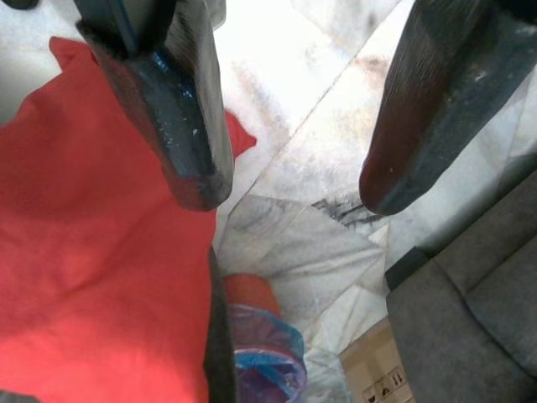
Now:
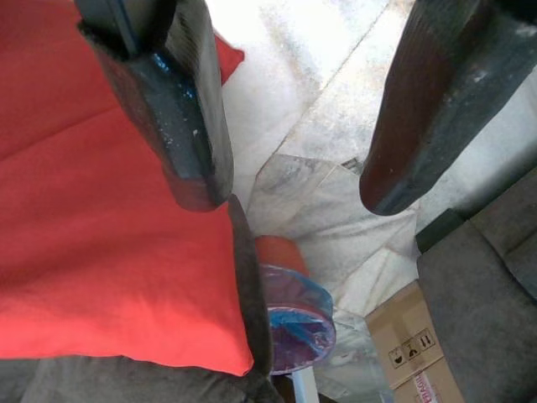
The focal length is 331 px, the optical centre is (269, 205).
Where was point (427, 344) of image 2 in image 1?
[399, 383]
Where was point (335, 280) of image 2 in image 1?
[308, 318]
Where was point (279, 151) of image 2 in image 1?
[251, 192]
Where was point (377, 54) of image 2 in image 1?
[342, 105]
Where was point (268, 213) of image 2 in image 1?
[240, 252]
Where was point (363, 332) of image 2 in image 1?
[337, 370]
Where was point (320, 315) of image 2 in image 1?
[290, 356]
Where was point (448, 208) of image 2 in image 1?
[414, 246]
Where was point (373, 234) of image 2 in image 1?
[344, 272]
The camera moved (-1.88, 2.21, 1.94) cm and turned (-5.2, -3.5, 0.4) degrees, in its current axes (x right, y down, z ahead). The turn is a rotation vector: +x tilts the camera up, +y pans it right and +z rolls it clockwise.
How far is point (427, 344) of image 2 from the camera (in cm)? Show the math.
Same point in image 1: (399, 383)
Lens distortion: small
Without the rotation = (399, 383) rotated by (5.2, 3.5, -0.4) degrees = (418, 349)
Shift in x = 418 − 427 = -9 px, too small to triangulate
Depth ≈ 90.7 cm
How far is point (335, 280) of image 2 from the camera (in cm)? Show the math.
Same point in image 1: (308, 318)
Lens distortion: small
Without the rotation = (308, 318) rotated by (5.2, 3.5, -0.4) degrees = (328, 286)
Shift in x = 328 − 335 = -7 px, too small to triangulate
Depth ≈ 101.2 cm
